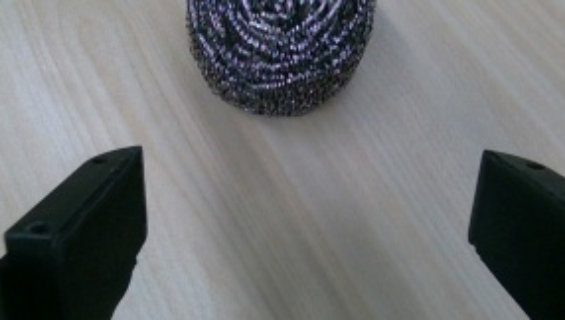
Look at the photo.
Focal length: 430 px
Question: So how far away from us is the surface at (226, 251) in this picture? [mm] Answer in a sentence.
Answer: From the viewpoint of this photo, the surface at (226, 251) is 148mm away.

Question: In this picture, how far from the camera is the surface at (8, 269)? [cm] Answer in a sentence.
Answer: In this image, the depth of the surface at (8, 269) is roughly 6.2cm.

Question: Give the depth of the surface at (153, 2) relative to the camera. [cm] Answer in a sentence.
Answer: The distance from the camera to the surface at (153, 2) is 16.1cm.

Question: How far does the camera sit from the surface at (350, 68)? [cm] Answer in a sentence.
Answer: From the lens, the surface at (350, 68) is about 12.8cm away.

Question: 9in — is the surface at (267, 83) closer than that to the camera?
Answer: yes

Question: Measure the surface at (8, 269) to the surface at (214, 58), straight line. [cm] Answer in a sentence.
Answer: The straight-line distance between the surface at (8, 269) and the surface at (214, 58) is 7.9cm.

